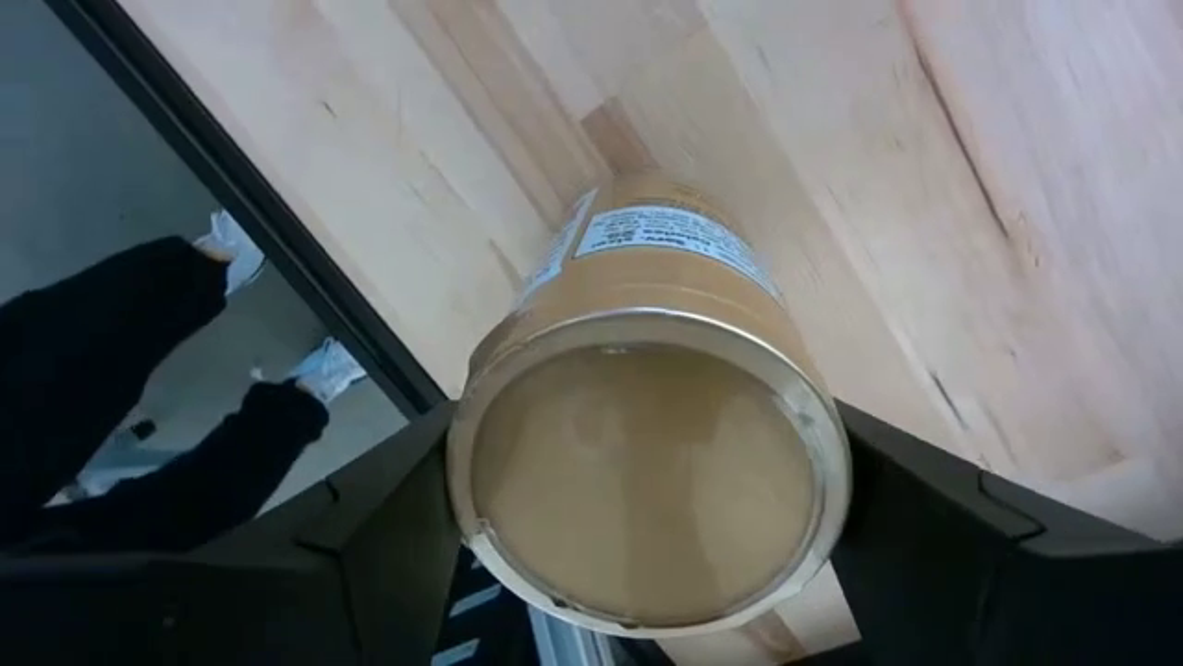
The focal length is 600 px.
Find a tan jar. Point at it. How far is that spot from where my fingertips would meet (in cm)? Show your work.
Where the fingertips would meet: at (646, 430), depth ≈ 10.9 cm
Tan jar: at (636, 461), depth ≈ 8.7 cm
Forward = object depth - fingertip depth = 8.7 - 10.9 = -2.2 cm
Right of the fingertips ≈ -0.4 cm
Down from the fingertips ≈ 0.1 cm
Distance = sqrt(forward^2 + right^2 + down^2) = sqrt((-2.2)^2 + (-0.4)^2 + 0.1^2) = 2.2 cm
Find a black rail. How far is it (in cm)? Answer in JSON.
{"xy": [274, 217], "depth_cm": 20.5}
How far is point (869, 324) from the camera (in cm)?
18.5
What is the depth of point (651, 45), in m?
0.16
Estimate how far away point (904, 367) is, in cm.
18.8
